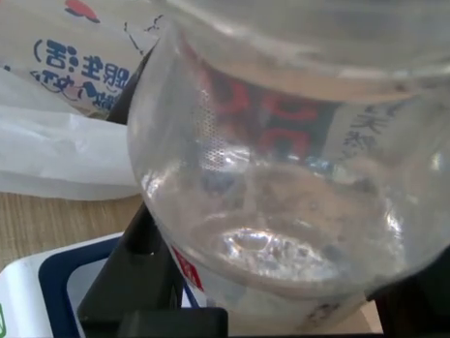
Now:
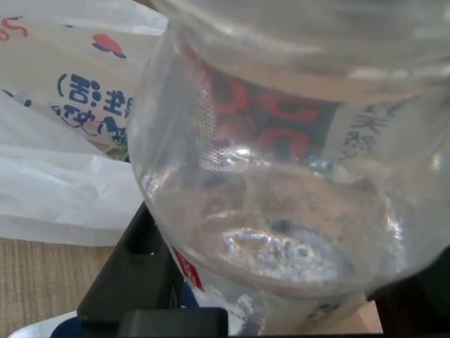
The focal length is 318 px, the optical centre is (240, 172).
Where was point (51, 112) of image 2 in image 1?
[31, 77]
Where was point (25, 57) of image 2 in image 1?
[0, 23]
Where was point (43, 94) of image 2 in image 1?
[21, 60]
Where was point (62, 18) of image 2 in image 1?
out of view
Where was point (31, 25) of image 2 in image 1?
out of view
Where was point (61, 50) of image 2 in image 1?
[35, 16]
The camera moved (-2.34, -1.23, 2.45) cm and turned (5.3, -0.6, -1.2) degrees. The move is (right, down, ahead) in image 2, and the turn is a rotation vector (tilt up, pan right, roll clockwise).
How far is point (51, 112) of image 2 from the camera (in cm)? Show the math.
Same point in image 1: (31, 77)
Lens distortion: small
With the camera's turn undone = (31, 77) rotated by (-5.3, 0.6, 1.2) degrees = (42, 105)
Disparity in x = 42 - 51 = -9 px, too small to triangulate
Depth ≈ 25.5 cm
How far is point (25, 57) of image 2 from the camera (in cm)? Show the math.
Same point in image 1: (0, 23)
Lens distortion: small
With the camera's turn undone = (0, 23) rotated by (-5.3, 0.6, 1.2) degrees = (17, 54)
Disparity in x = 17 - 25 = -8 px, too small to triangulate
Depth ≈ 23.7 cm
